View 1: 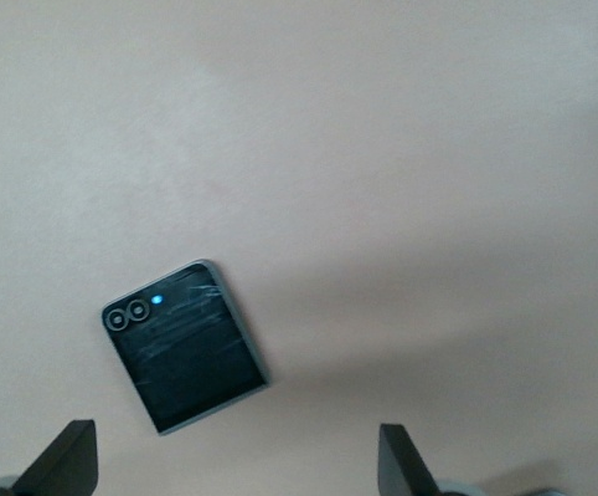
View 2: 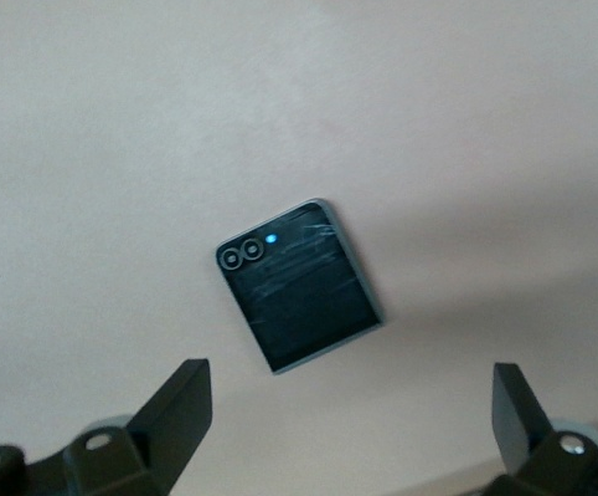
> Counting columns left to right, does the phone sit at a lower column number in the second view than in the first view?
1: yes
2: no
2
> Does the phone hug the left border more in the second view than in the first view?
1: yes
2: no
2
